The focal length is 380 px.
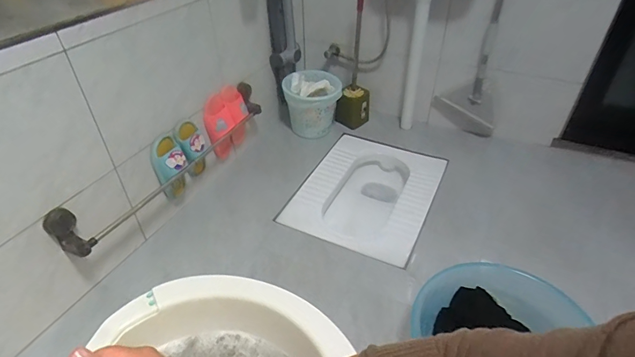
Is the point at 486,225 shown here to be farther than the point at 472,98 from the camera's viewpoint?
No

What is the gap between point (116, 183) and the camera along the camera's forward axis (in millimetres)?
993

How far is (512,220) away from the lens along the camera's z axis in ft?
4.665

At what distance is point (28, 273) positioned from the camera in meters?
0.838

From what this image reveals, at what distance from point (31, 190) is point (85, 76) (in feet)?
0.876

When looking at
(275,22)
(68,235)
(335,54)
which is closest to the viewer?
(68,235)

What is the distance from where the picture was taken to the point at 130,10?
0.924 meters

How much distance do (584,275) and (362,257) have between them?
0.879 m

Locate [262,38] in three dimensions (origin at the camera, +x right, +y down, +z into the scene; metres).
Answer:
(-0.209, -0.531, 1.462)

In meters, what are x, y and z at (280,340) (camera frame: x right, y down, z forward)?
(-0.073, 0.318, 0.757)

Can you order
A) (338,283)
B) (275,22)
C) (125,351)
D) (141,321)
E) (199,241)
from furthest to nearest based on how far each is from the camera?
(275,22) → (199,241) → (338,283) → (141,321) → (125,351)

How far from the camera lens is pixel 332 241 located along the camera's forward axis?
3.834 feet

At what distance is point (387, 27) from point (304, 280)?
1058 mm

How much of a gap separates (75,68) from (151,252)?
1.741 ft

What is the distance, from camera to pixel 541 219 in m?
1.424

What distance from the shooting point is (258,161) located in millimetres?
1472

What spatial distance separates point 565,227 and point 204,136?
1.305 metres

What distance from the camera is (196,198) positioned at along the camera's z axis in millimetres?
1271

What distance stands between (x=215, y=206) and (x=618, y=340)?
1.202 metres

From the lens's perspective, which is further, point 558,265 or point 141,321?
point 558,265

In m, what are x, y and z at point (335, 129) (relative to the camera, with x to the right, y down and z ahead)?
(0.076, -0.206, 1.634)

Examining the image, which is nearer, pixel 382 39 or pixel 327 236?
pixel 327 236

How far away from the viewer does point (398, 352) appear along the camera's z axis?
32.3cm
